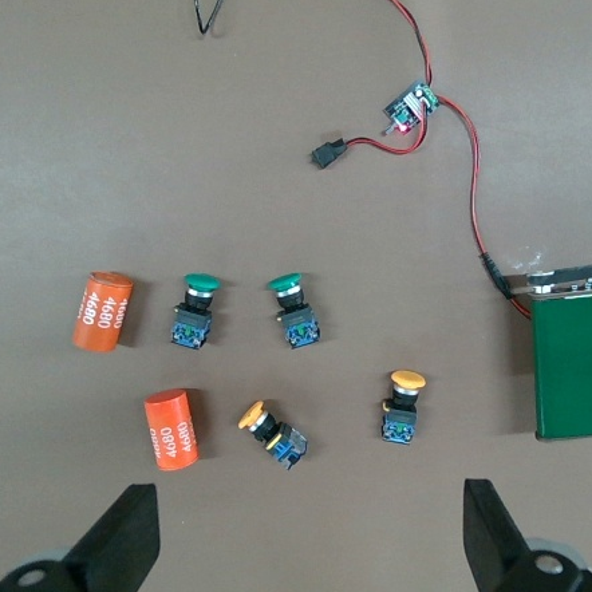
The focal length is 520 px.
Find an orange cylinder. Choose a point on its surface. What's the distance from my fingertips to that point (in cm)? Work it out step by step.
Where the fingertips would meet: pixel (314, 494), depth ≈ 16.4 cm
Orange cylinder: pixel (97, 324), depth ≈ 55.5 cm
Forward = object depth − fingertip depth = 55.5 − 16.4 = 39.1 cm
Right of the fingertips ≈ -25.8 cm
Down from the fingertips ≈ -3.3 cm
Total distance = √(forward² + right² + down²) = √(39.1² + (-25.8)² + (-3.3)²) = 47.0 cm
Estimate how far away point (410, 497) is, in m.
0.630
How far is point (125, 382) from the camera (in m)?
0.608
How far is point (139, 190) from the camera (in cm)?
57.4
